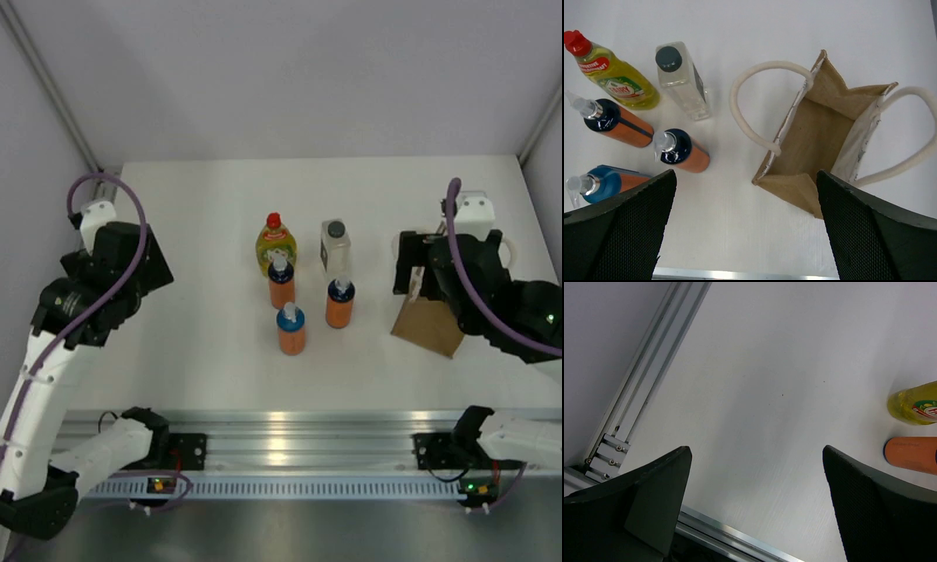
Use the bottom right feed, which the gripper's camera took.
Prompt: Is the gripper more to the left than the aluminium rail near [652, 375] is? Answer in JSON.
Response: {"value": false}

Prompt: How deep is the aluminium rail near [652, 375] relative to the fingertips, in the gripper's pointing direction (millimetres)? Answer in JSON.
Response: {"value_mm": 278}

